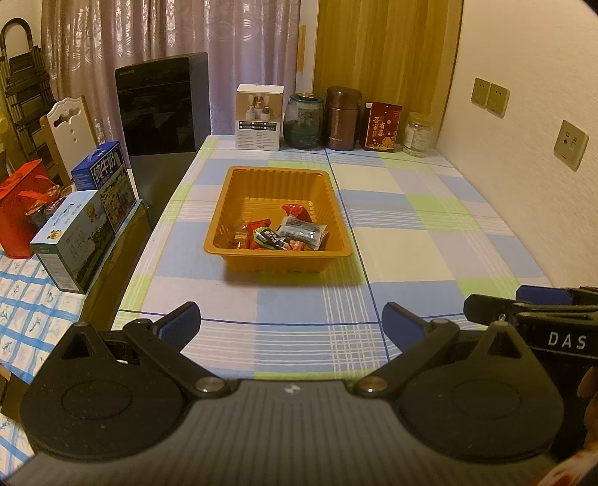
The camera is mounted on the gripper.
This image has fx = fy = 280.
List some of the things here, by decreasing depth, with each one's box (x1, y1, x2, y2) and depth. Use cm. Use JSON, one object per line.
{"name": "white chair", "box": [40, 96, 98, 185], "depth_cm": 98.8}
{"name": "clear jar", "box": [403, 112, 433, 157], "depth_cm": 83.1}
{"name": "green glass jar", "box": [283, 93, 324, 149], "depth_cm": 79.1}
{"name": "blue milk carton box", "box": [71, 141, 135, 232], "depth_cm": 78.4}
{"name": "brown metal canister", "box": [323, 86, 361, 151], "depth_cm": 77.2}
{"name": "white product box", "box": [235, 84, 284, 150], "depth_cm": 73.3}
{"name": "blue milk carton box", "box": [31, 190, 115, 293], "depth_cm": 60.9}
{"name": "orange plastic basket", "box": [204, 167, 352, 272], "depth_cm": 59.9}
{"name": "red snack bag", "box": [282, 204, 312, 222], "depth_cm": 51.1}
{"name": "red snack bag", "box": [243, 219, 271, 250], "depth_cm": 48.9}
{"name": "snack packet", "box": [277, 216, 327, 250], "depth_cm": 46.6}
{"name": "snack packet", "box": [233, 230, 249, 249], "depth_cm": 46.1}
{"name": "snack packet", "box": [253, 227, 292, 250], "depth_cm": 46.0}
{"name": "snack packet", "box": [289, 240, 306, 251], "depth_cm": 44.9}

